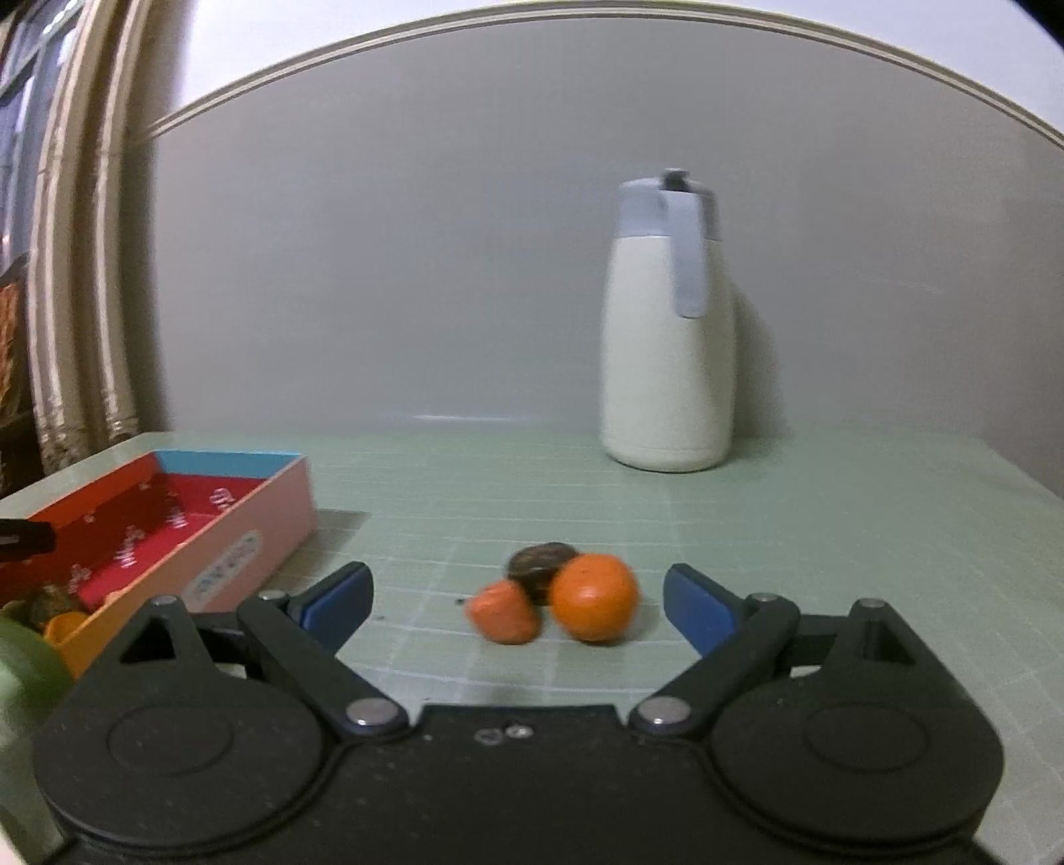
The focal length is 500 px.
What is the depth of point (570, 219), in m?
0.516
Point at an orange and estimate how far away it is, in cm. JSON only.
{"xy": [592, 589], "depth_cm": 21.6}
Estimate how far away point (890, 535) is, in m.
0.297
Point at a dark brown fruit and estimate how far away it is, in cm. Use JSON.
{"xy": [533, 565], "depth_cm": 25.5}
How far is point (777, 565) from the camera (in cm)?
28.0
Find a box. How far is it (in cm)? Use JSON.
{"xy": [249, 509], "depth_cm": 25.9}
